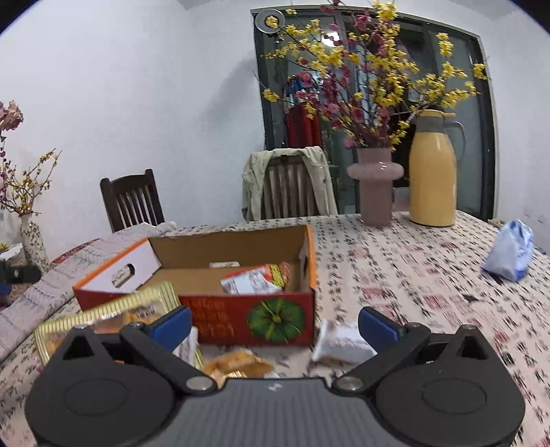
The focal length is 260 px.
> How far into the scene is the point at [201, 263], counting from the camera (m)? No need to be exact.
Measured from the camera, the point at [201, 263] is 0.48 m away.
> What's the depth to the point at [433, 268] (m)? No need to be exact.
The point at [433, 268] lies at roughly 0.38 m from the camera.
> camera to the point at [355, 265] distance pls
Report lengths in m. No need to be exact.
The point at [355, 265] appears at a camera distance of 0.43 m.
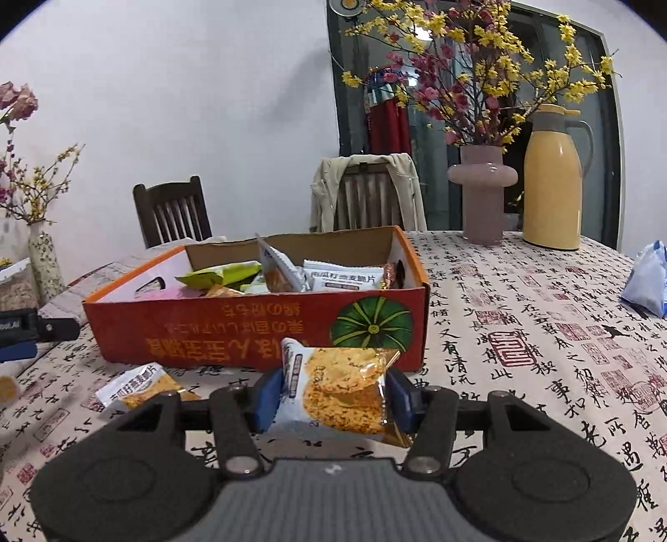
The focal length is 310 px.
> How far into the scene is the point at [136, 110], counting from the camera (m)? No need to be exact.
Measured from the camera, the point at [136, 110] is 0.80 m away.
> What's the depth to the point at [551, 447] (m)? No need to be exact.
The point at [551, 447] lies at roughly 0.05 m from the camera.
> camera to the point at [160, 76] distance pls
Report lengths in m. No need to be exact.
The point at [160, 76] appears at a camera distance of 0.88 m.
